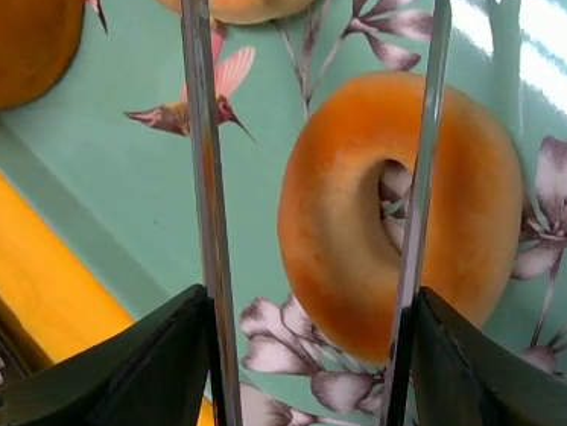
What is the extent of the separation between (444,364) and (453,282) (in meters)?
0.08

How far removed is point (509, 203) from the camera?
0.17 m

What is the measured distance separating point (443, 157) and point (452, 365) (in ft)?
0.31

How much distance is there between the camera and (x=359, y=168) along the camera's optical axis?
18.7 centimetres

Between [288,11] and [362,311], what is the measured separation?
11.3cm

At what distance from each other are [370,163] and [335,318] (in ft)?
0.17

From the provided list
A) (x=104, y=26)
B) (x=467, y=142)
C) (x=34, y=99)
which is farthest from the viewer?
(x=34, y=99)

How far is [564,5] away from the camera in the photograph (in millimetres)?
187

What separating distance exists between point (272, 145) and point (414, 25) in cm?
7.3

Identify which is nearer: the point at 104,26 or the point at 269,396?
the point at 269,396

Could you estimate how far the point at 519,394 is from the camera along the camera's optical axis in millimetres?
78

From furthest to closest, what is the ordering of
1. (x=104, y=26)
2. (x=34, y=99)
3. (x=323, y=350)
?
(x=34, y=99), (x=104, y=26), (x=323, y=350)

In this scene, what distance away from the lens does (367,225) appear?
196 mm

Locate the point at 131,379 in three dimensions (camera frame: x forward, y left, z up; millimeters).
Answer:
(91, 23, -25)

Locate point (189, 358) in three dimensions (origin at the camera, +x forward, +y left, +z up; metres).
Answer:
(0.125, 0.019, -0.030)

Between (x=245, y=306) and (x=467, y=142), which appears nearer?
(x=467, y=142)

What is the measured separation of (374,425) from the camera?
0.766ft

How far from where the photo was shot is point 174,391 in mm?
113

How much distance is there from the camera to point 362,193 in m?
0.19

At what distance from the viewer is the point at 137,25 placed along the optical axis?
273 mm

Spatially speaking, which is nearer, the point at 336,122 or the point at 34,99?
the point at 336,122

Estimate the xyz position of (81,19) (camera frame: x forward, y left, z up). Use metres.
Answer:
(0.288, 0.093, 0.090)

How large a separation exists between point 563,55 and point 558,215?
53mm
